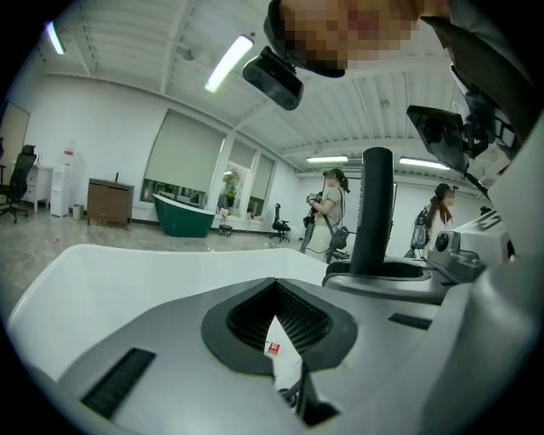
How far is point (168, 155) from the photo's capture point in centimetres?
218.9

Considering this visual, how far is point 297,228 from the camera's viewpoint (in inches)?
171.49

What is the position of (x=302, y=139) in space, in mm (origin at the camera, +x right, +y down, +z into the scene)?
(764, -2045, 3098)

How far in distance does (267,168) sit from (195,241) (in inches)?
124.14

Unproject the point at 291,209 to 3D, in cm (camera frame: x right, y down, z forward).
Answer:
(74.9, -26.4, 517.9)

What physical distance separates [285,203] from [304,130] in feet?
8.951

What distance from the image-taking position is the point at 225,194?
11.166ft

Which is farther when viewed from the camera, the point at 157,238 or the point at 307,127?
the point at 307,127

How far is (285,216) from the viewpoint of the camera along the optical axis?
198.31 inches

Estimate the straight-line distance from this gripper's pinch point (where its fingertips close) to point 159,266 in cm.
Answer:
64.6

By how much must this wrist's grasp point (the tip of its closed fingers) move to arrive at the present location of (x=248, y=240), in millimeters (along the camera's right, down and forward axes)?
(-648, 589, 3103)

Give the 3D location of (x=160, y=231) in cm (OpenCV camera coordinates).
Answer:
(-216.1, 29.9, 196.7)

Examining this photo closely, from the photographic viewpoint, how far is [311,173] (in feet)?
14.596

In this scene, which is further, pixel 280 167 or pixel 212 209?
pixel 280 167

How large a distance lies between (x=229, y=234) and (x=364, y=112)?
3848mm

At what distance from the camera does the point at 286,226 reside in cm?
404.7

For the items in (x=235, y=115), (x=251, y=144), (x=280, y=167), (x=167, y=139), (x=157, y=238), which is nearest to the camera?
(x=157, y=238)

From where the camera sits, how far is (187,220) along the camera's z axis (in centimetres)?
207.5

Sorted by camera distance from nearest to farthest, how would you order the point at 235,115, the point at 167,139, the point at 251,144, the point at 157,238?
the point at 157,238, the point at 167,139, the point at 235,115, the point at 251,144

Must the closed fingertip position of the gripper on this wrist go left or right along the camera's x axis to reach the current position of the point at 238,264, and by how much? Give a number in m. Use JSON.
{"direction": "left", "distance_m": 0.223}

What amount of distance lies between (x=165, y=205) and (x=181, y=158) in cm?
132.4

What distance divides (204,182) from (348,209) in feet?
10.563

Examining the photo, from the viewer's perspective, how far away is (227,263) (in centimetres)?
69.0

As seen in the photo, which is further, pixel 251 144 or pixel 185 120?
pixel 251 144

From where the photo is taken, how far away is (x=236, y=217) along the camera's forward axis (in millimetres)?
3700

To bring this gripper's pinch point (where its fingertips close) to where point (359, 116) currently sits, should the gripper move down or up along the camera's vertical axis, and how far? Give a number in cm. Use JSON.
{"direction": "up", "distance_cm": 185.3}

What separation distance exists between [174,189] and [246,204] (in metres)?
1.987
